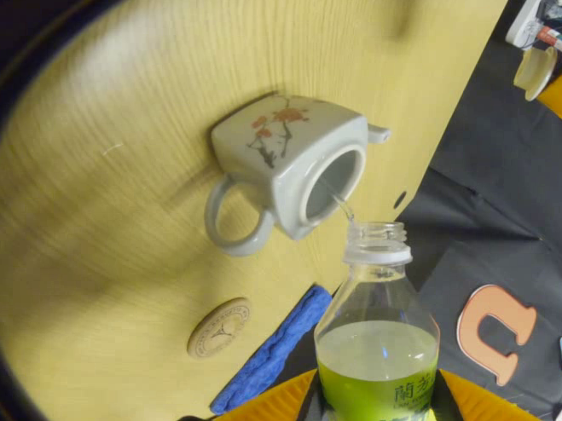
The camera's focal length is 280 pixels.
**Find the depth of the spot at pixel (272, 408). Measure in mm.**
83

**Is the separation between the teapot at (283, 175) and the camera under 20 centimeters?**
yes

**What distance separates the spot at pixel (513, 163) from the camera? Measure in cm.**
67.9

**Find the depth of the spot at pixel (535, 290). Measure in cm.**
59.0

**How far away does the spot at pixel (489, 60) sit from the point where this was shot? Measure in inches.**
25.3

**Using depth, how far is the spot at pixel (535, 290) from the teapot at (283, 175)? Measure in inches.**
40.5

